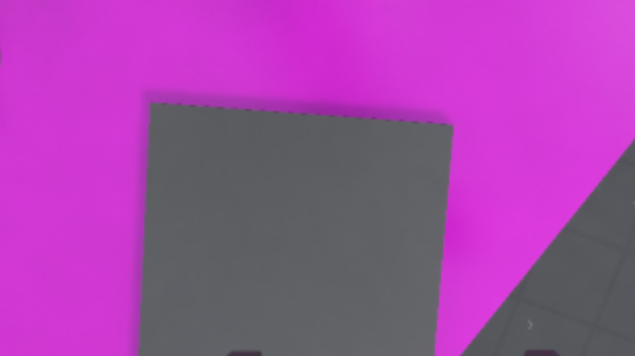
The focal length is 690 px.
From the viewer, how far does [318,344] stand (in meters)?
0.240

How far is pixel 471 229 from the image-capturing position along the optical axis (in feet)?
0.771

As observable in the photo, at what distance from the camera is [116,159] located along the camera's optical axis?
0.239 m

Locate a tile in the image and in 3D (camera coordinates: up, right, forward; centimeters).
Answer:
[293, 254], at (-2.6, -0.8, 23.7)

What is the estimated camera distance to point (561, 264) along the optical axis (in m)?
0.235

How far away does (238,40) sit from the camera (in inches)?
9.12

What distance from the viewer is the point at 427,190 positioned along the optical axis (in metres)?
0.231

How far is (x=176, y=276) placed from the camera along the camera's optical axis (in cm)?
24.0

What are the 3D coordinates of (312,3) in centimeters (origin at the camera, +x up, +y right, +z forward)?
(5.8, -0.2, 22.8)

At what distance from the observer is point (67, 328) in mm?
248
